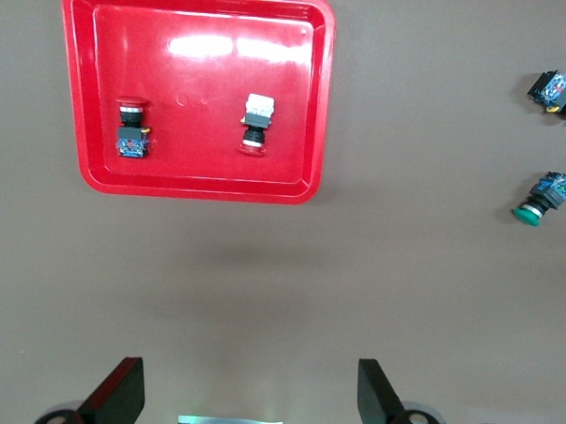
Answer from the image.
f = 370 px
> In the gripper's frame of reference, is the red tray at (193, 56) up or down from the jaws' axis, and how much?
0.262 metres up
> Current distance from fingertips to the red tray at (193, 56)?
Approx. 0.440 metres
